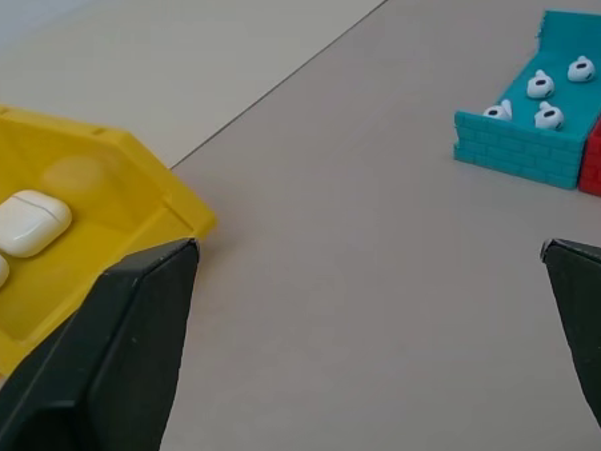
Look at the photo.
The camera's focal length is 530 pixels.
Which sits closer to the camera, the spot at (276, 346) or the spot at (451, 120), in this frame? the spot at (276, 346)
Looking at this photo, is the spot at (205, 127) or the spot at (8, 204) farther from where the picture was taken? the spot at (205, 127)
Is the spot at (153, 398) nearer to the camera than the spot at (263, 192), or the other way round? the spot at (153, 398)
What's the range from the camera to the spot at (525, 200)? 10.6 inches
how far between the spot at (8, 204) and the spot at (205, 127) 5.6 inches
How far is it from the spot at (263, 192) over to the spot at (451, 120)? 5.2 inches
